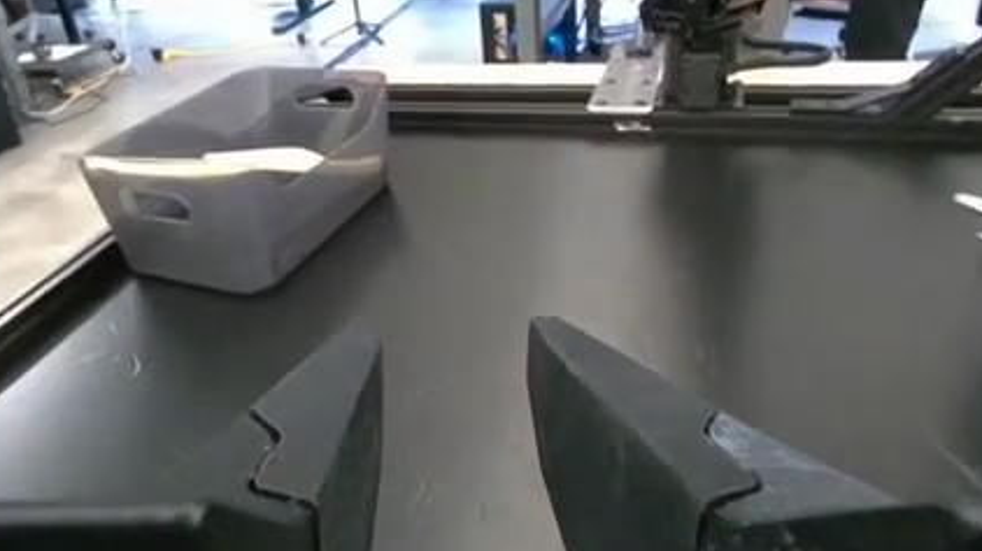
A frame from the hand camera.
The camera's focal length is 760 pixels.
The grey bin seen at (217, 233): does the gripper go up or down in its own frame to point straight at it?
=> Move the gripper down.
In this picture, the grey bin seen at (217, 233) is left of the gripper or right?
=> The grey bin seen at (217, 233)? left.
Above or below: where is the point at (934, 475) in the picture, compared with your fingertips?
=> In the picture, the point at (934, 475) is below the fingertips.
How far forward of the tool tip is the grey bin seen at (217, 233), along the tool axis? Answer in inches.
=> The grey bin seen at (217, 233): 12.7in.
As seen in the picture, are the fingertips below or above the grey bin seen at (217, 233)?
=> The fingertips appear below the grey bin seen at (217, 233) in the picture.
